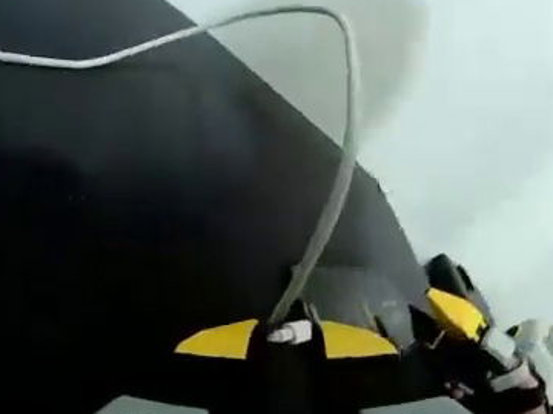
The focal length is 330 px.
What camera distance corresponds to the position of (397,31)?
0.349 metres

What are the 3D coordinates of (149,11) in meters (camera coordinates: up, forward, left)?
(0.169, 0.234, 0.113)

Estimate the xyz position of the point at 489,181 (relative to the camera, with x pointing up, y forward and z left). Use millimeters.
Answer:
(51, 668, -513)

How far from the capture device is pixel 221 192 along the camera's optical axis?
0.604 feet

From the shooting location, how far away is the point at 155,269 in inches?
4.67

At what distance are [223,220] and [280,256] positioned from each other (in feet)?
0.147

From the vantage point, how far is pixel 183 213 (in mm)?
149

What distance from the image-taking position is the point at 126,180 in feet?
0.424

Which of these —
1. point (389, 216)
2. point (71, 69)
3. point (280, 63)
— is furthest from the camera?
point (389, 216)

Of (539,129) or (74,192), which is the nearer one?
(74,192)

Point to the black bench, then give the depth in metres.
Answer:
(17, 270), 0.072 metres

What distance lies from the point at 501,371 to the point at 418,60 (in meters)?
0.392

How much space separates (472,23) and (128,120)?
453mm

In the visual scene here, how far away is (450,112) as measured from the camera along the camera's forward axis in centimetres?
47.6

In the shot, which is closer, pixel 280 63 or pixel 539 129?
pixel 280 63

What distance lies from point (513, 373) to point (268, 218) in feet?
0.814

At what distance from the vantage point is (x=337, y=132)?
0.469 metres

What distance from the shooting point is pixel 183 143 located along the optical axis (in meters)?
0.178
